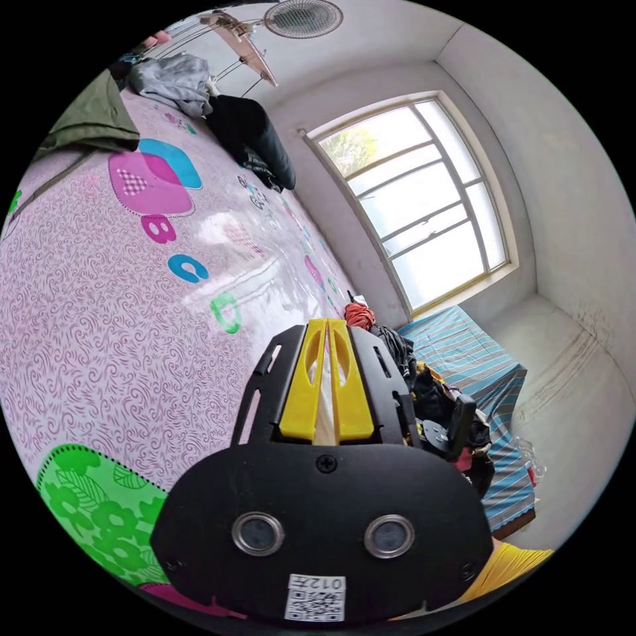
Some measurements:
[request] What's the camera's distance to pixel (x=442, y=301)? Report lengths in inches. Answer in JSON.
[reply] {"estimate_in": 123.5}
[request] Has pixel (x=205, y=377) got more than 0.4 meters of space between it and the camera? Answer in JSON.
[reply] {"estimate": false}
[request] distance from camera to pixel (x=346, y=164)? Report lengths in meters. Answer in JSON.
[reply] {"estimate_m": 2.298}
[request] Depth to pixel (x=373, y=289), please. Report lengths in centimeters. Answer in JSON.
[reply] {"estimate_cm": 293.7}
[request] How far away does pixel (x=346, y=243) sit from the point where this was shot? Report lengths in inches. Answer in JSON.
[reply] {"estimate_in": 106.2}
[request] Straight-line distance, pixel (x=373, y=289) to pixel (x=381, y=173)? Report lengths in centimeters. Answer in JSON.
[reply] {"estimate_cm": 192.7}
